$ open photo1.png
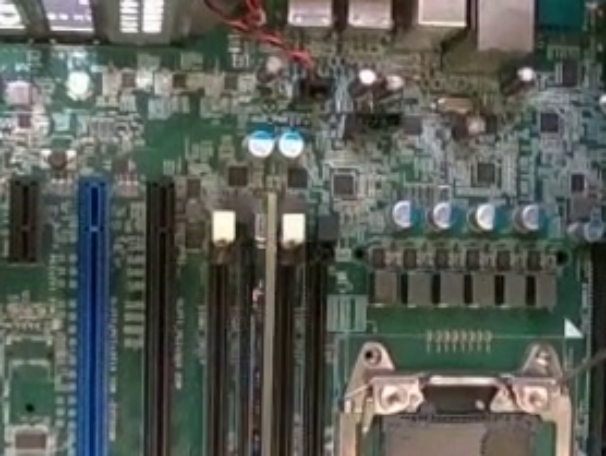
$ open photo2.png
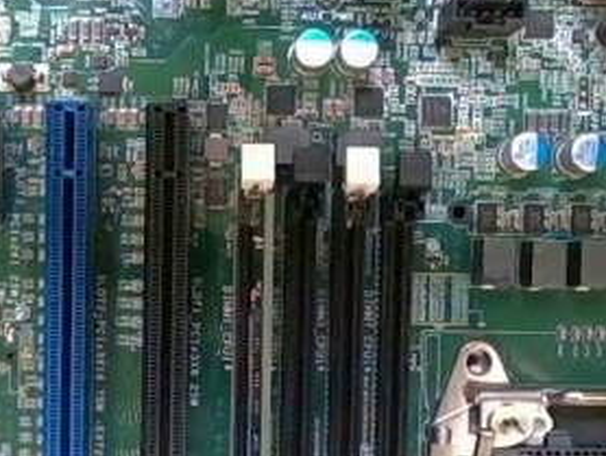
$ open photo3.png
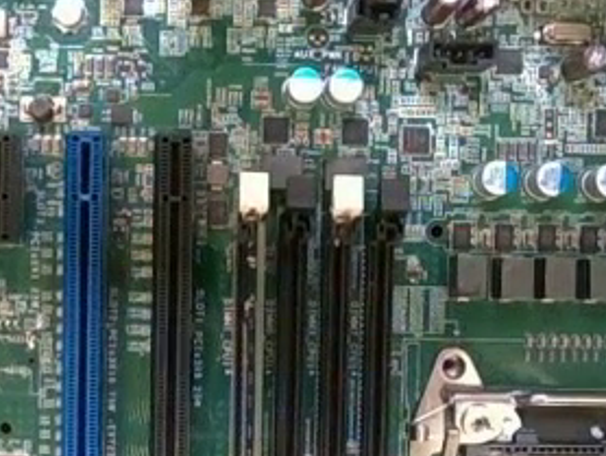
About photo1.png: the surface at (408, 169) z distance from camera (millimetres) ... 282
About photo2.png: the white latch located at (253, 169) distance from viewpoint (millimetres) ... 170
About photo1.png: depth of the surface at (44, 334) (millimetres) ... 256
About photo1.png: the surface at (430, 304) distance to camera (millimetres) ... 278
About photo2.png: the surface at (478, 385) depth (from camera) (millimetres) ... 189
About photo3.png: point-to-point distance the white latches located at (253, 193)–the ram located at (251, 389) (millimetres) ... 48
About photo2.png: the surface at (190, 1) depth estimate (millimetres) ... 189
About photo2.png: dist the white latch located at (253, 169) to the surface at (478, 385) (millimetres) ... 69
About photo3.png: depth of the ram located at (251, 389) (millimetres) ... 203
